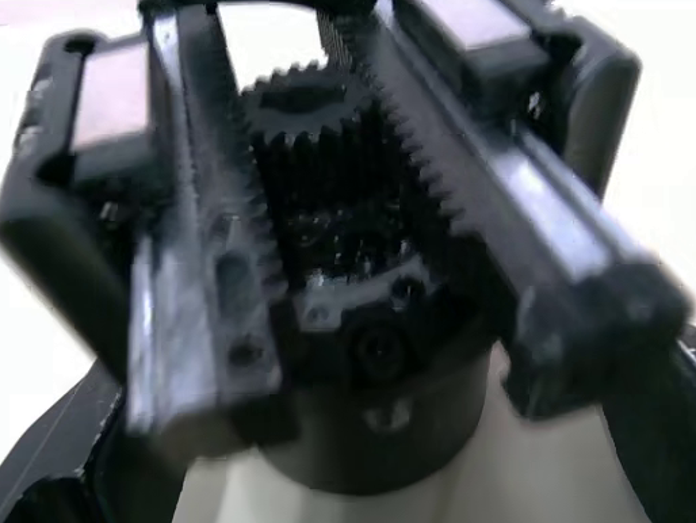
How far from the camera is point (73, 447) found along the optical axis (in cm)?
6.1

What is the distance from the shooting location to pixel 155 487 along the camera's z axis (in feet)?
0.242

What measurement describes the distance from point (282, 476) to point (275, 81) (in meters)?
0.069

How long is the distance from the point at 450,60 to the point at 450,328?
30mm

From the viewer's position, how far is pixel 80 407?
0.067 metres

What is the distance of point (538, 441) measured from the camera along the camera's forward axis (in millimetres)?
95

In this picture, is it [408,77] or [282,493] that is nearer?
[408,77]

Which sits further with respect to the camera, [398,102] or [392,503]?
[392,503]

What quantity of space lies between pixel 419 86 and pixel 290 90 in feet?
0.054

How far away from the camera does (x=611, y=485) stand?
87mm

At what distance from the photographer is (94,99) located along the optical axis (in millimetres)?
61

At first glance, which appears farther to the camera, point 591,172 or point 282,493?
point 282,493

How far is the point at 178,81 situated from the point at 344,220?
0.086 ft

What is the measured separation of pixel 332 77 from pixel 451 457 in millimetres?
66

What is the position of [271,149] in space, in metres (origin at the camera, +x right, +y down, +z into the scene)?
(-0.009, -0.013, 0.065)

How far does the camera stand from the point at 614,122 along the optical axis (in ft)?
0.204

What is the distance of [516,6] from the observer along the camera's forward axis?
6.3 cm

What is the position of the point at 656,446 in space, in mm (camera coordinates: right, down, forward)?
(44, 26, 74)

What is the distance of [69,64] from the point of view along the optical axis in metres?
0.065

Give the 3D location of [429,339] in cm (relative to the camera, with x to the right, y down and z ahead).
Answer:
(0.9, 0.9, 5.9)
